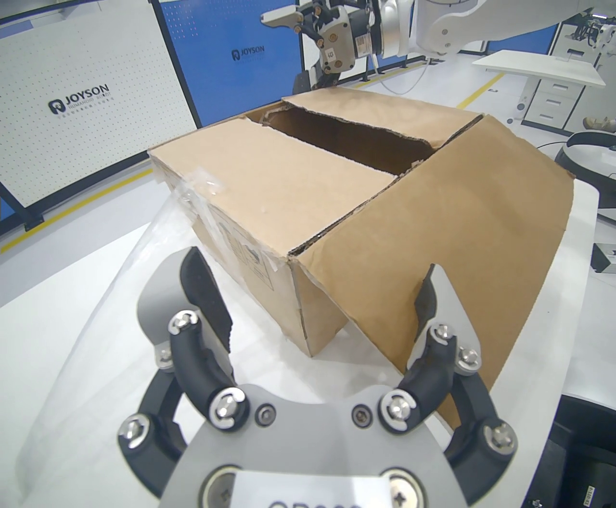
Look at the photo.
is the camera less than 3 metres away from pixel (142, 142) yes
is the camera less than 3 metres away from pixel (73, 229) yes
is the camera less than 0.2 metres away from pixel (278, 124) no
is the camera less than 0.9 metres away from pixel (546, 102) no
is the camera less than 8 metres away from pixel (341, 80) yes
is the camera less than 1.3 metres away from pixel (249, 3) no
